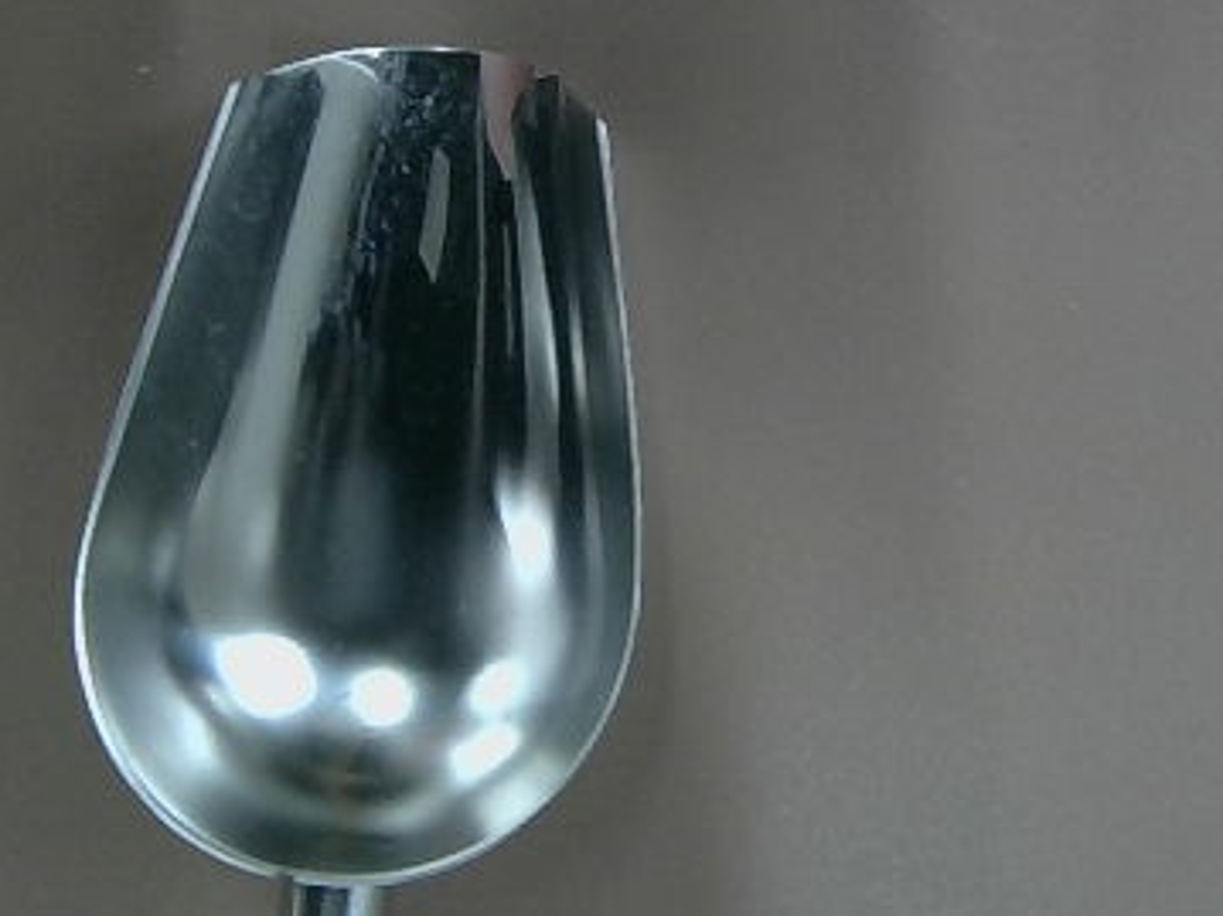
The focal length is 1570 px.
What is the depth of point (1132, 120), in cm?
29.6
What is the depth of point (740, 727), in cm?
30.6
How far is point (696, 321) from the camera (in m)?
0.304
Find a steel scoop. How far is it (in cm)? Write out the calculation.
Position in the image: (359, 566)
Edge pixels: (76, 587), (635, 587)
Span in pixels = 635 - 76 = 559 px
Actual span ≈ 9.6 cm
Distance from the camera = focal length · actual span / span in pixels = 1570 · 9.6 / 559 = 27.0 cm
